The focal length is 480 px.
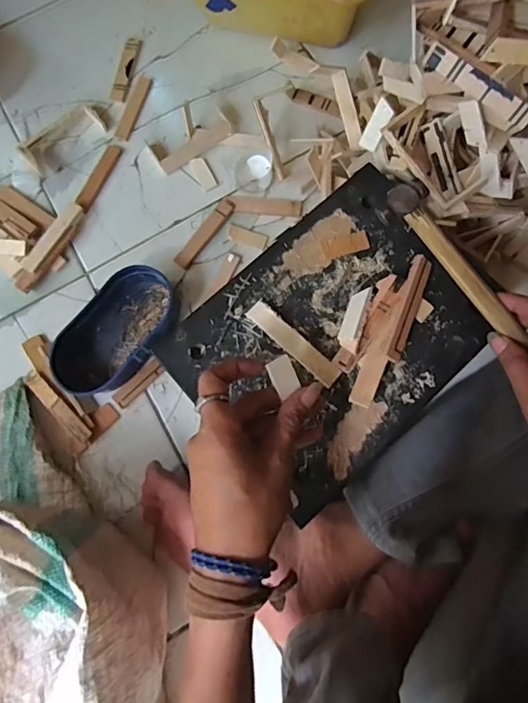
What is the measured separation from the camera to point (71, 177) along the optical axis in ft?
2.034

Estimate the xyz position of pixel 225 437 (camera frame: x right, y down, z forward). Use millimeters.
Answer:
(-24, 55, 333)

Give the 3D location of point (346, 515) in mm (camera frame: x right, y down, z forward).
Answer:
(84, 158, 492)

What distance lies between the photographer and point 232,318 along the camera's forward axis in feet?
1.452

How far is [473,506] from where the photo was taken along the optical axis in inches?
18.19

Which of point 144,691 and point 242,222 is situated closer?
point 144,691

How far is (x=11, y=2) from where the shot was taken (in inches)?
25.49

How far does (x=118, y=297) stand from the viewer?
58.4 centimetres

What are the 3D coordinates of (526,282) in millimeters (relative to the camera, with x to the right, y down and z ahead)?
(310, -81, 532)

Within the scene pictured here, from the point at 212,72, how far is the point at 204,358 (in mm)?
420

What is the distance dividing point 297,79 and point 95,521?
1.902 ft

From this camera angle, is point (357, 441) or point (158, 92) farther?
point (158, 92)

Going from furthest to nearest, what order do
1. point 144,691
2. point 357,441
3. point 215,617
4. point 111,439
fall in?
1. point 111,439
2. point 144,691
3. point 357,441
4. point 215,617

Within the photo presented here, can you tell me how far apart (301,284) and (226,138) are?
0.276m

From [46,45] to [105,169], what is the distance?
212mm

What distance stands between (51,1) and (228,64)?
10.65 inches

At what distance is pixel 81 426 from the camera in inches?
22.50

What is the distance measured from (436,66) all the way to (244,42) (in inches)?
13.69

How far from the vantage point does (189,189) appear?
0.602 metres

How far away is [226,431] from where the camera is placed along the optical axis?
0.335 meters

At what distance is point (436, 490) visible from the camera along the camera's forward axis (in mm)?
468

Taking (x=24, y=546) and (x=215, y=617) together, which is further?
(x=24, y=546)

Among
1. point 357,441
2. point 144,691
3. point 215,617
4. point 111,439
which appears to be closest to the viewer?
point 215,617
